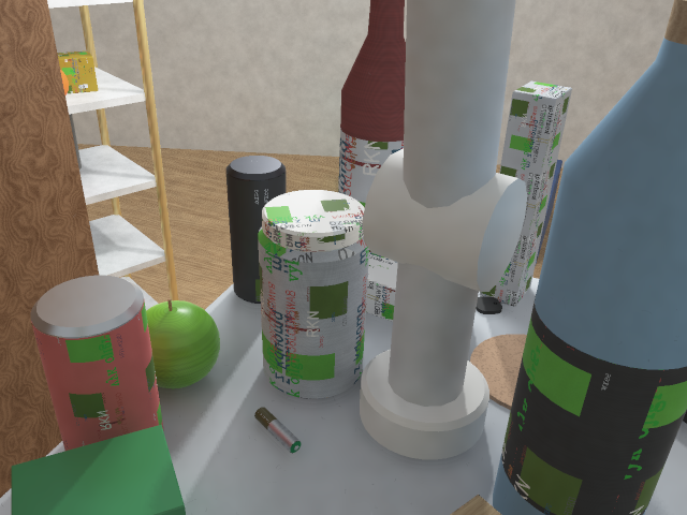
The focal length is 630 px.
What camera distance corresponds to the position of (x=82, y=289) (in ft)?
1.312

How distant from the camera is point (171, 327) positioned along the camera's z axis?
469 mm

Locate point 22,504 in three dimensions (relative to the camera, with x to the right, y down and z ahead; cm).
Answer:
(-17.4, 13.4, 34.1)

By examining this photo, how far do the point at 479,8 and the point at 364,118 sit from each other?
0.272 meters

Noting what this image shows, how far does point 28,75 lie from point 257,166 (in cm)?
39.0

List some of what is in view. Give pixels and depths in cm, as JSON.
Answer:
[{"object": "box", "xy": [535, 167], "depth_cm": 54.7}, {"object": "jar", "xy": [312, 292], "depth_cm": 43.9}, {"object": "key", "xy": [488, 305], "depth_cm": 61.1}, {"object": "battery", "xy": [278, 429], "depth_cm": 45.2}]

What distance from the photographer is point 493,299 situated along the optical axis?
62.0cm

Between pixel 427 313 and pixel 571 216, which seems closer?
pixel 571 216

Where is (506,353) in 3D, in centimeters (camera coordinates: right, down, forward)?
(14.1, 8.3, 54.6)

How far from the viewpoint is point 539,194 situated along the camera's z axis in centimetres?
56.2

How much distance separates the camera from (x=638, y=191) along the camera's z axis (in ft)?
0.868

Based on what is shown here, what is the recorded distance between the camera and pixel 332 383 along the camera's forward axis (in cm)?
48.4

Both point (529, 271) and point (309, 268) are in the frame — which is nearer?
point (309, 268)

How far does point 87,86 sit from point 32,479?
1.143 metres

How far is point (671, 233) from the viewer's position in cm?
26.2

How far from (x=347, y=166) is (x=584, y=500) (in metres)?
0.364

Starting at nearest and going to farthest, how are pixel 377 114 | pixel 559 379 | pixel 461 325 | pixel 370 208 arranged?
pixel 559 379
pixel 370 208
pixel 461 325
pixel 377 114

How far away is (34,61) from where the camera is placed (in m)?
0.763
